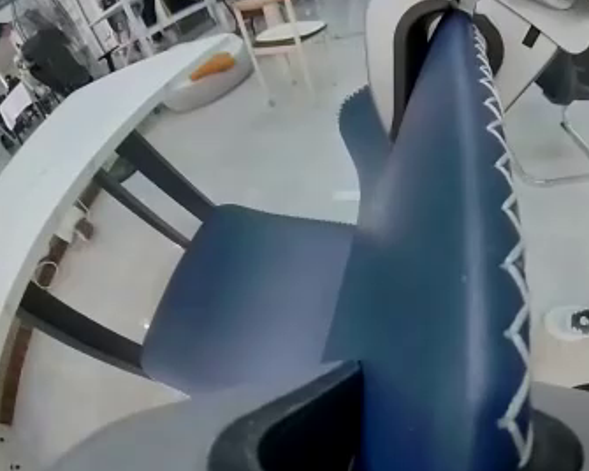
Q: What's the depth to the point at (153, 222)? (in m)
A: The depth is 0.949 metres.
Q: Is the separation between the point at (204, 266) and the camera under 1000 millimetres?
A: yes
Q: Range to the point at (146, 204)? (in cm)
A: The point at (146, 204) sits about 156.7 centimetres away.
